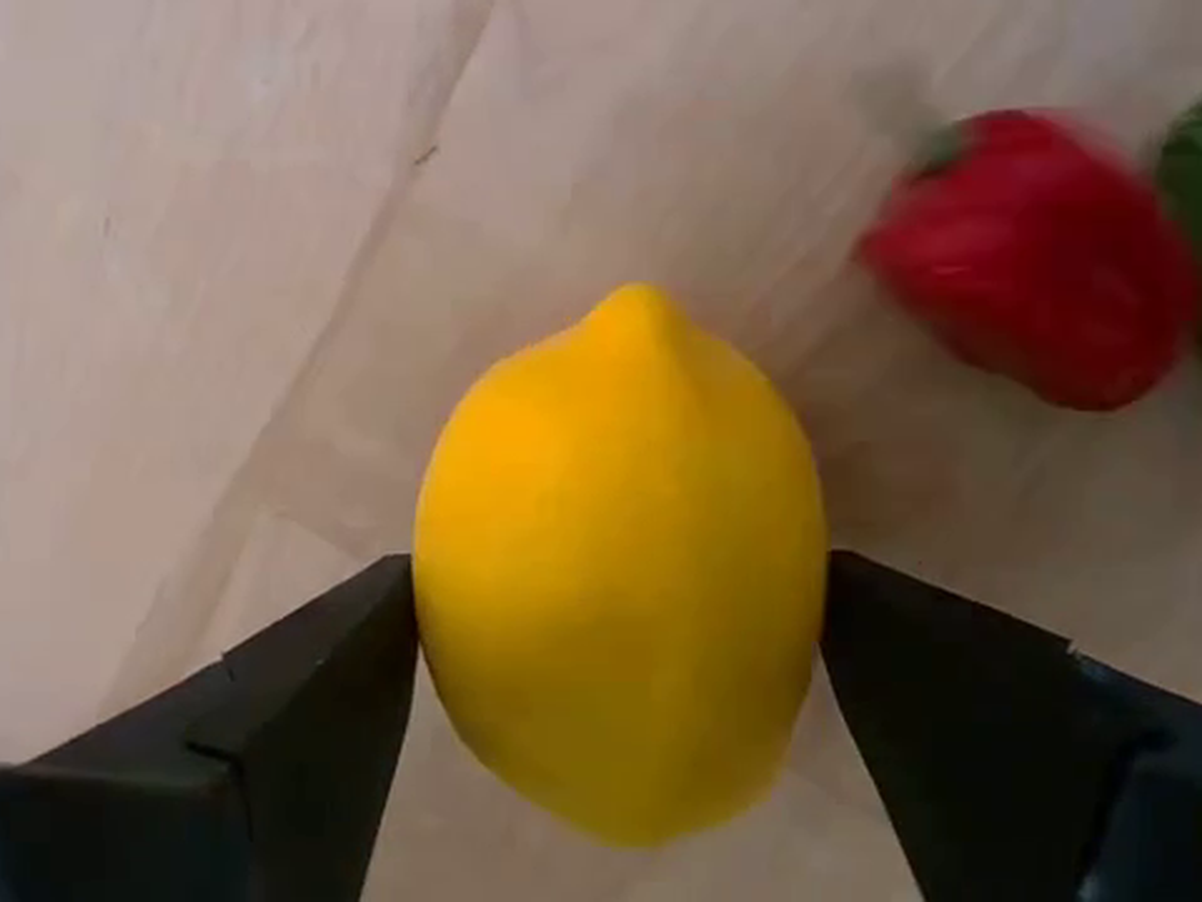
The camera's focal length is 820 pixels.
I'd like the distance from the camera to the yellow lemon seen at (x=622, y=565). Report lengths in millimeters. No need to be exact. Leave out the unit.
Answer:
84
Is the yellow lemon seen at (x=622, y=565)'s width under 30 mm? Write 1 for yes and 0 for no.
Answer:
0
